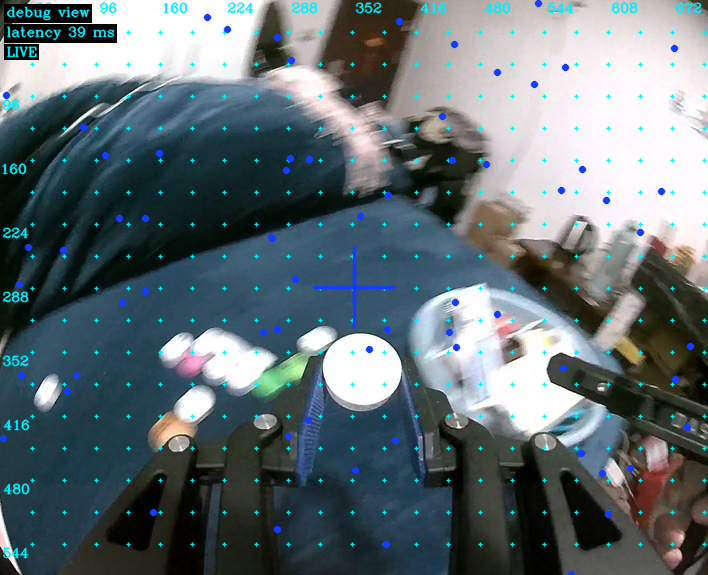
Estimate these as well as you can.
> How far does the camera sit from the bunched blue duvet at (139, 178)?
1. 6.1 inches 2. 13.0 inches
2. 13.0 inches
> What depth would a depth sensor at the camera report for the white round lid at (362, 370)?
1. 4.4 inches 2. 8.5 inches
1. 4.4 inches
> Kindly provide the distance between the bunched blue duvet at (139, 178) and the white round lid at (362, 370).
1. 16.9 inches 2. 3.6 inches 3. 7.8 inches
1. 16.9 inches
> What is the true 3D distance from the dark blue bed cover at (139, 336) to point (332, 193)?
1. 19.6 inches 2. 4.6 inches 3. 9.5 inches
1. 19.6 inches
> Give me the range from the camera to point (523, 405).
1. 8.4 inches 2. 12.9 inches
1. 8.4 inches
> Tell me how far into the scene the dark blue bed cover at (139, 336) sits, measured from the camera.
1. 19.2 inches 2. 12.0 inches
2. 12.0 inches
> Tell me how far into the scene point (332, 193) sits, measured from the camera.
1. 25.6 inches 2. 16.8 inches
1. 25.6 inches
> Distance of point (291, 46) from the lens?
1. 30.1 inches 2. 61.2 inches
2. 61.2 inches
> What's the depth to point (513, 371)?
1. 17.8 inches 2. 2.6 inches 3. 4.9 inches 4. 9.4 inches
4. 9.4 inches
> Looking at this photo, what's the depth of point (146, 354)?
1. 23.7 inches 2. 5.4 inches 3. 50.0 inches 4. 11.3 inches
4. 11.3 inches
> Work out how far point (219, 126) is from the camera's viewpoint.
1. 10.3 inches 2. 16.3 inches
2. 16.3 inches
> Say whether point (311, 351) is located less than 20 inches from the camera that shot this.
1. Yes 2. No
1. Yes
